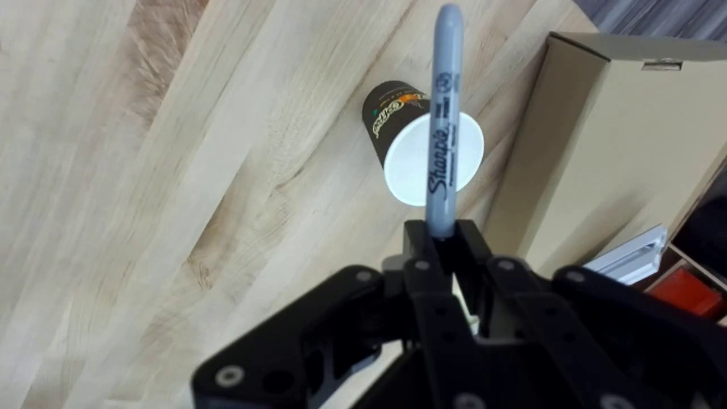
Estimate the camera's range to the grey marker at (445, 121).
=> 15.3 centimetres.
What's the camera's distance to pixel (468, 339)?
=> 8.8 centimetres.
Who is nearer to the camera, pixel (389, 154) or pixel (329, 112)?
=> Pixel (389, 154).
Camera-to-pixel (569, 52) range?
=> 40.2 centimetres.
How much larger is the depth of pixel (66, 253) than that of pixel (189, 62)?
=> 7.1 centimetres.
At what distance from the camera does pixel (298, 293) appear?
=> 56.1 centimetres.
